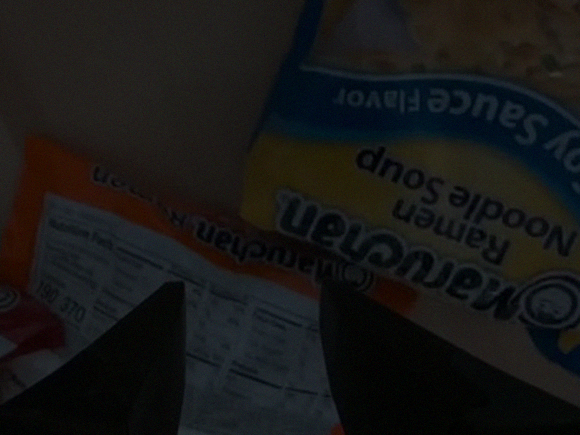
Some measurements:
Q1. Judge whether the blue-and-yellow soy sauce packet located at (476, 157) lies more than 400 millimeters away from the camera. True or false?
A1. False

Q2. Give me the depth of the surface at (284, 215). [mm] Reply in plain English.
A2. Looking through the camera, the surface at (284, 215) is about 168 millimeters away.

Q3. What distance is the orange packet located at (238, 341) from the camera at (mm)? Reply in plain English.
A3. The estimated depth of the orange packet located at (238, 341) from the camera is 176 millimeters.

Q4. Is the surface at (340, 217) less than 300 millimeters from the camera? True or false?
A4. True

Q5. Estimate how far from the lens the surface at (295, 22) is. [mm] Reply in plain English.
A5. The surface at (295, 22) is at a depth of 188 millimeters.

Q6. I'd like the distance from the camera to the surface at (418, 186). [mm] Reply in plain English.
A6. The distance from the camera to the surface at (418, 186) is 165 millimeters.

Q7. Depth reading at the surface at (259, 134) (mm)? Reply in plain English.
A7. The surface at (259, 134) is at a depth of 170 millimeters.

